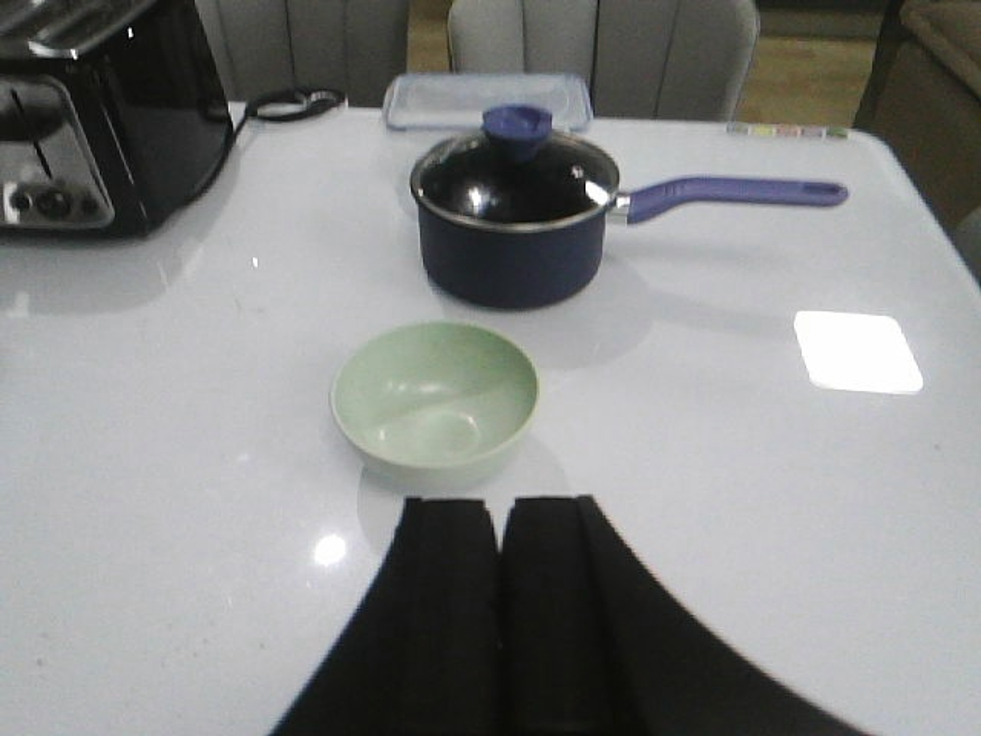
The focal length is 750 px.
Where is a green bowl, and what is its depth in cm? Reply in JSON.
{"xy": [434, 402], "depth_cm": 55.8}
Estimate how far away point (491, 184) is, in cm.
60.2
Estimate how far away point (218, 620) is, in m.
0.429
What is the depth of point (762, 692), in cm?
7.2
